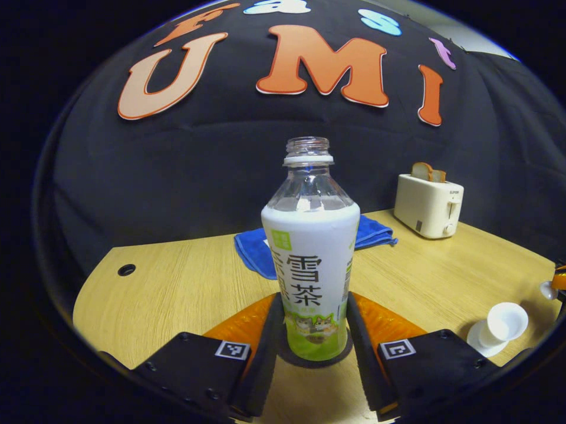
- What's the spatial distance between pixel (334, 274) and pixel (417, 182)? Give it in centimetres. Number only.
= 52.5
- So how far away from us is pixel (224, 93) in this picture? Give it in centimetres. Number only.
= 36.5
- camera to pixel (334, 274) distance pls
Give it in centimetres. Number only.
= 9.8
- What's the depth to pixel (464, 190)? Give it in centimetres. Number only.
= 61.0
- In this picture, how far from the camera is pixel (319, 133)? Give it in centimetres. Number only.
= 46.6
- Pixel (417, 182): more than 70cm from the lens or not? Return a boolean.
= False
